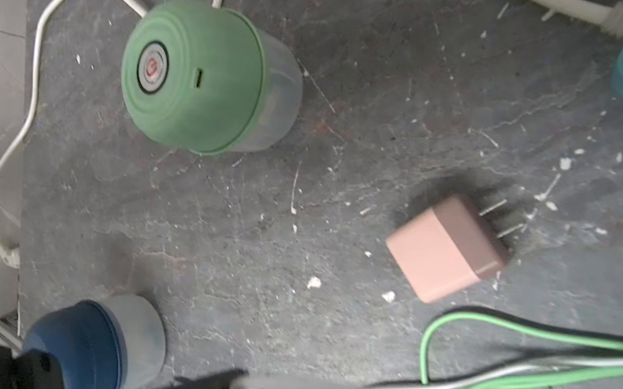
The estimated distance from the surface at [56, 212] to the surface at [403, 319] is 0.437 m.
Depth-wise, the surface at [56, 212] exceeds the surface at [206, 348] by 0.122 m.
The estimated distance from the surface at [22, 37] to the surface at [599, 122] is 0.721 m.
